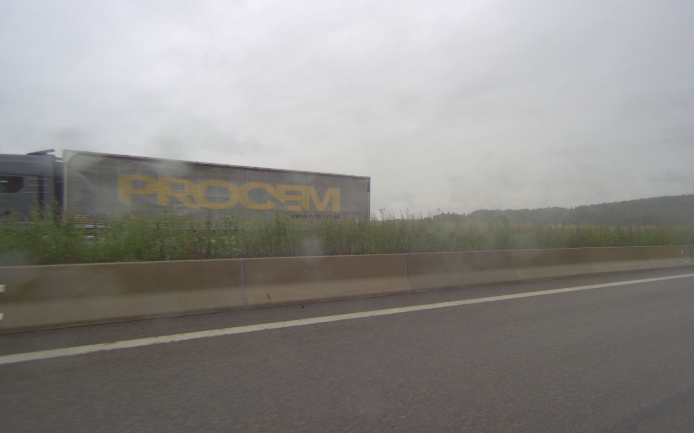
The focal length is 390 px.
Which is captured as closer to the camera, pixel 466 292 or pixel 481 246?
pixel 466 292

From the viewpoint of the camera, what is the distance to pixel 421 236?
9766 millimetres

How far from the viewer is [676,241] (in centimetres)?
1643

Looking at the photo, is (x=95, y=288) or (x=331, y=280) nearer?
(x=95, y=288)

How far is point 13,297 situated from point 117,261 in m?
1.40

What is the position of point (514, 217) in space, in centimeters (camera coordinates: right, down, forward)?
(551, 3, 1257)

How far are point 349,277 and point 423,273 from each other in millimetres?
1923

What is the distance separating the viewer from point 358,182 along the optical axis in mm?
20970

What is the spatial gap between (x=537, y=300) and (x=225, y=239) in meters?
6.14

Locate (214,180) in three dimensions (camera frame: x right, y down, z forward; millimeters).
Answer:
(-5927, -1543, 17353)

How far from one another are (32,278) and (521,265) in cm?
1018

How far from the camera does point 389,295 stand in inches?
308

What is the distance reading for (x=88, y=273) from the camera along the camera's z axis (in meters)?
5.60

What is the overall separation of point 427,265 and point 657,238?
12.2 metres

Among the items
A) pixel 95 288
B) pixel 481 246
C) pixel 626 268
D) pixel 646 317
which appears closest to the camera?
pixel 95 288

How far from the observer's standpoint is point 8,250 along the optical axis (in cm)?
581

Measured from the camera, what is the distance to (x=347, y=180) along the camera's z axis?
20.6 m

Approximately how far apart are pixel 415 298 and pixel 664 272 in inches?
373

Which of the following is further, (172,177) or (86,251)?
(172,177)

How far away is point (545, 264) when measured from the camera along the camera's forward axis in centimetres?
1077

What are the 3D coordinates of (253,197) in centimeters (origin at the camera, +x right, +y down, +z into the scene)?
(-439, -86, 1815)

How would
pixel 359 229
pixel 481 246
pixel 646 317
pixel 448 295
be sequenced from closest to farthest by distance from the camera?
pixel 646 317
pixel 448 295
pixel 359 229
pixel 481 246

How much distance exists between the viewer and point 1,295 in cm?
511
